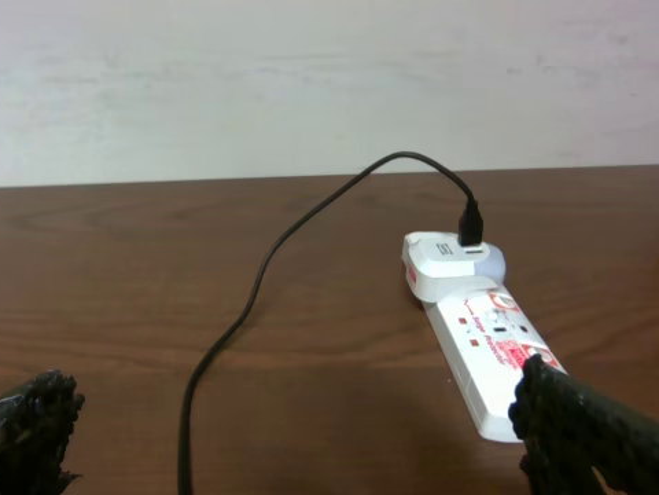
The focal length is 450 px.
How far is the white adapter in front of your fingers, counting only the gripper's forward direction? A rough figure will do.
18 cm.
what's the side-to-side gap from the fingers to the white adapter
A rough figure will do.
14 cm right.
